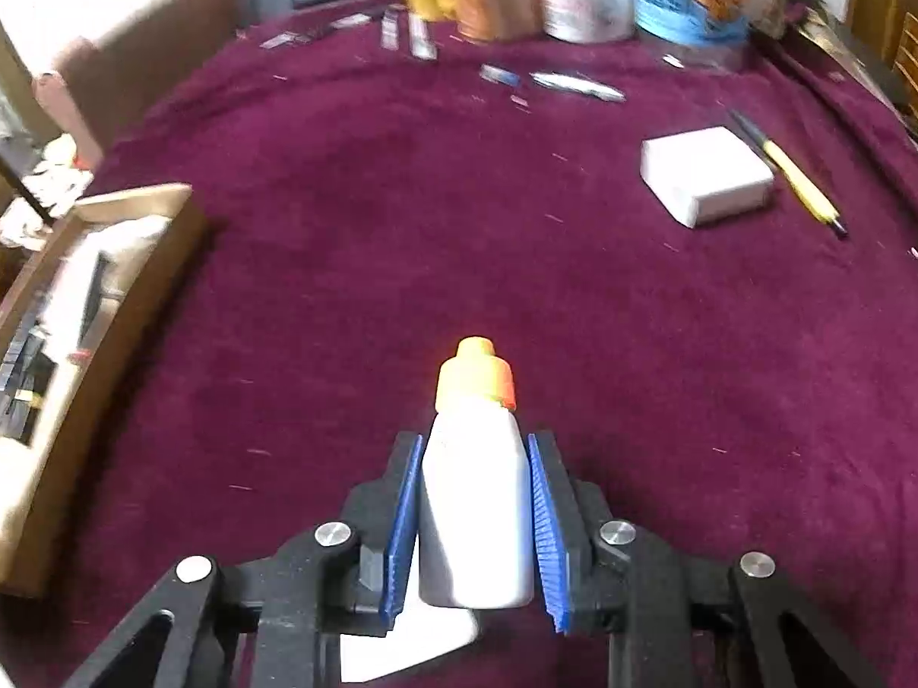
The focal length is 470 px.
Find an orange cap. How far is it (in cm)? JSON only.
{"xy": [475, 380], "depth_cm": 12.3}
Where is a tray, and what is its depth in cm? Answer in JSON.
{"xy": [140, 297], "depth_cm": 24.3}
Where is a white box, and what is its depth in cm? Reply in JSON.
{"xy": [710, 183], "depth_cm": 20.3}
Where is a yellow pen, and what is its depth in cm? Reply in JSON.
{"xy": [797, 183], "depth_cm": 22.0}
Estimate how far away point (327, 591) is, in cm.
6.3
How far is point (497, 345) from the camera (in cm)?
20.2
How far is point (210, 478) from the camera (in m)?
0.187
